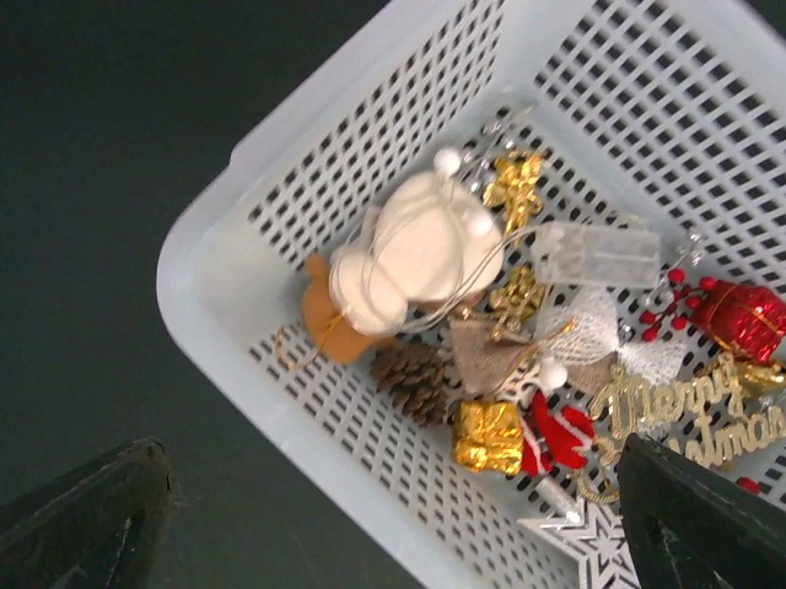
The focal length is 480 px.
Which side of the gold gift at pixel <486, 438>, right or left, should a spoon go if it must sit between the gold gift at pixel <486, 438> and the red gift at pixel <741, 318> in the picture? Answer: right
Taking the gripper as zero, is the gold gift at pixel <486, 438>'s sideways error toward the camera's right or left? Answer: right
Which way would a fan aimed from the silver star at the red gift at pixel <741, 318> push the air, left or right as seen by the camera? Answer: right
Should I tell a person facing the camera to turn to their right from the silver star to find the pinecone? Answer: yes
